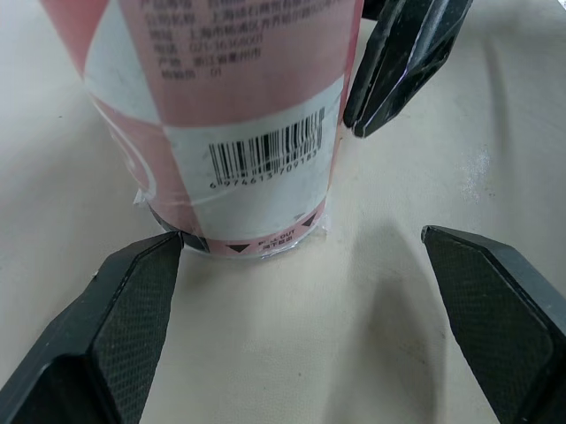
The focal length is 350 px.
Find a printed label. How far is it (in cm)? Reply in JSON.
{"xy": [256, 174], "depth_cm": 7.4}
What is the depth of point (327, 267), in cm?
10.8
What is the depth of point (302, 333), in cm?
9.7
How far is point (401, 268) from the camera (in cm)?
10.8
